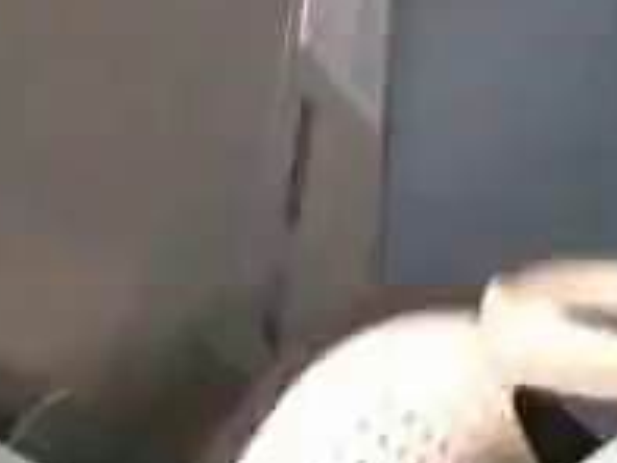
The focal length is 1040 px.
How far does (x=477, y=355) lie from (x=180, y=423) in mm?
162

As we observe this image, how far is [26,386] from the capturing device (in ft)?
1.314

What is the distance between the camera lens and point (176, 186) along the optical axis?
1.540 ft

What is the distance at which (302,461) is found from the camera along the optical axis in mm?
380

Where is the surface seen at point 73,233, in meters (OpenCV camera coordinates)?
(-0.096, 0.000, 0.415)

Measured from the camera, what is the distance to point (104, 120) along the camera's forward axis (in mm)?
431

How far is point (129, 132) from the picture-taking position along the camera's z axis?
0.444 meters

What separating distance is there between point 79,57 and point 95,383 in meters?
0.134

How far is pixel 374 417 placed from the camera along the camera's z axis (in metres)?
0.386

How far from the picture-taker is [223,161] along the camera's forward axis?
0.501m

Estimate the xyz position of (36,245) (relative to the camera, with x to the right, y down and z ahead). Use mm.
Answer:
(-106, 5, 398)

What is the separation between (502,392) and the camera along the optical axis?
1.242 feet

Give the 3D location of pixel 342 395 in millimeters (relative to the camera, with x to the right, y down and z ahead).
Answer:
(11, 58, 375)

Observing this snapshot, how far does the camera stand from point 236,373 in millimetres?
500
